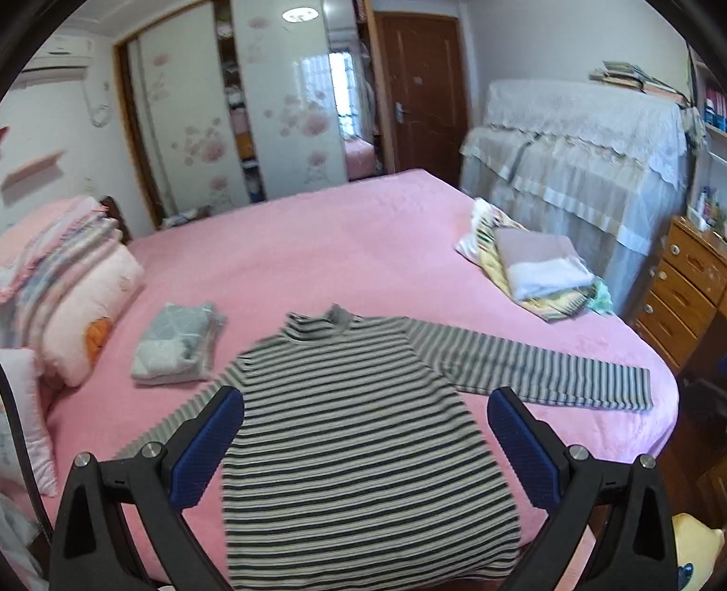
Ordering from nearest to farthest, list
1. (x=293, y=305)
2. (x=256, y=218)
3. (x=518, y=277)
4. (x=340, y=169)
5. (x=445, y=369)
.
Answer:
1. (x=445, y=369)
2. (x=518, y=277)
3. (x=293, y=305)
4. (x=256, y=218)
5. (x=340, y=169)

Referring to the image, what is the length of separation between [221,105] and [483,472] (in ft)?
8.29

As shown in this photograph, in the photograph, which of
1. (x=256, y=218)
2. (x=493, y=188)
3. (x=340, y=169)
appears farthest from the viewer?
(x=340, y=169)

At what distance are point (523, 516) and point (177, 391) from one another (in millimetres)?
699

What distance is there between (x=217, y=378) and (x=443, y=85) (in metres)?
3.18

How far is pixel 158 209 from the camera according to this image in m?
2.02

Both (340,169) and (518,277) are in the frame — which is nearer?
(518,277)

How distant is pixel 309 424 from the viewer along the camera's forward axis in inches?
17.23

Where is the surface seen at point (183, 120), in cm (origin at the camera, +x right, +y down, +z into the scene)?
(-141.0, -139.6, 165.5)

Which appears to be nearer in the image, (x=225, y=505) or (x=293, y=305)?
(x=225, y=505)

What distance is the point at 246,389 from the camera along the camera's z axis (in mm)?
508

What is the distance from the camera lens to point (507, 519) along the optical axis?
0.27 metres

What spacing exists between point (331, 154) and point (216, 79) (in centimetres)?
116.1

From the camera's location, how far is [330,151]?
82.32 inches

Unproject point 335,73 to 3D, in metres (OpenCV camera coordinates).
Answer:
(-0.219, -1.771, 1.810)

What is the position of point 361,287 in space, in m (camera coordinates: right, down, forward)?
(-0.004, -0.019, 0.744)

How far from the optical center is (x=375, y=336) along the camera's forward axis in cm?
58.8

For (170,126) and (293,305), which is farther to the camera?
(170,126)

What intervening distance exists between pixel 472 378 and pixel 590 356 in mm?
275

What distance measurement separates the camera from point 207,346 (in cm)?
59.7

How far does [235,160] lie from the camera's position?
6.463 ft

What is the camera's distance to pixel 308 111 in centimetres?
186.7

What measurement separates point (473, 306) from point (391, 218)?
0.60 meters
